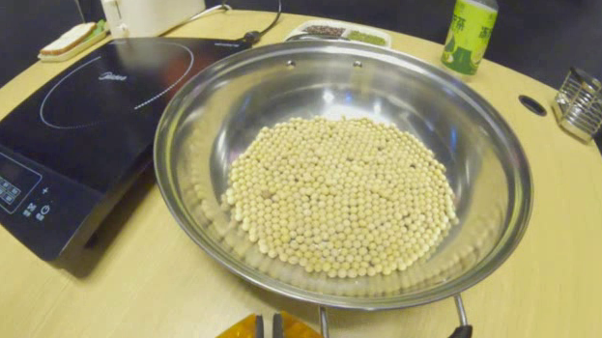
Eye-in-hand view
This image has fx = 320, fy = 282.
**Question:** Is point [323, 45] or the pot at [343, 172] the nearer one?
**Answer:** The pot at [343, 172]

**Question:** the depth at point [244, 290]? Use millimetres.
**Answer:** 195 millimetres

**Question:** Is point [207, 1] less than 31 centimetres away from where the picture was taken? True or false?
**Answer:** False

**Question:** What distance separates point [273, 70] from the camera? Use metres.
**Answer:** 0.304 metres

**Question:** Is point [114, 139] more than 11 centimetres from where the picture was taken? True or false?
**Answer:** True

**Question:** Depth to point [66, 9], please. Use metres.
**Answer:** 0.615 metres

